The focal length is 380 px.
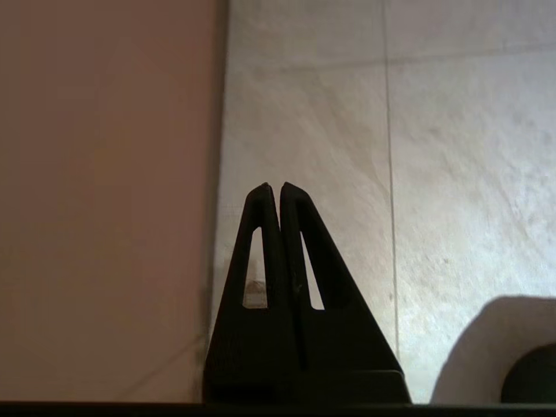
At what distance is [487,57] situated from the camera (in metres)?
0.710

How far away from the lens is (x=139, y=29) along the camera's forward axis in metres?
0.433

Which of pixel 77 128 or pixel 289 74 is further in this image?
pixel 289 74

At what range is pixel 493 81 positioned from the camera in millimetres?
696

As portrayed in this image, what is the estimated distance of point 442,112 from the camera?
0.694 metres

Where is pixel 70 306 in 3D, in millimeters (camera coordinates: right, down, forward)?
(-178, 84, 299)

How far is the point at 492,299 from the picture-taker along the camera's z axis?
599 mm

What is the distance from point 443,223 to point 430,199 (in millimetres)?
46

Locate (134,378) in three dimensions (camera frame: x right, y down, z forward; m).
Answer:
(-0.163, 0.193, 0.404)

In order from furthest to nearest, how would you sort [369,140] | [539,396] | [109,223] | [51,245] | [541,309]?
1. [369,140]
2. [541,309]
3. [539,396]
4. [109,223]
5. [51,245]

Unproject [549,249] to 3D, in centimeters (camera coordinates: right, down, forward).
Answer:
(41.1, 6.3, 60.8)

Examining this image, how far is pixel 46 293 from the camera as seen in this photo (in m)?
0.274

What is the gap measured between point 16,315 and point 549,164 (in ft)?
2.473

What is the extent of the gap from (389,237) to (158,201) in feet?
1.269

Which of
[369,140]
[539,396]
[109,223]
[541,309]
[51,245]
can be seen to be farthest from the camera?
[369,140]

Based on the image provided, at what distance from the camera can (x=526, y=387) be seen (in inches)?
21.05

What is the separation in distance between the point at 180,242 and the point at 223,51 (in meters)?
0.437

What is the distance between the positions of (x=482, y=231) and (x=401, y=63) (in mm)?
338

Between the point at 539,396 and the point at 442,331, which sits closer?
the point at 539,396

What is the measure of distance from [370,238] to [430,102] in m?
0.273

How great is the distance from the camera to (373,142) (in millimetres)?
696

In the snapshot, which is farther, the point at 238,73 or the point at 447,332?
the point at 238,73

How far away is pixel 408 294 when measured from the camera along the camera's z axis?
61.8 centimetres
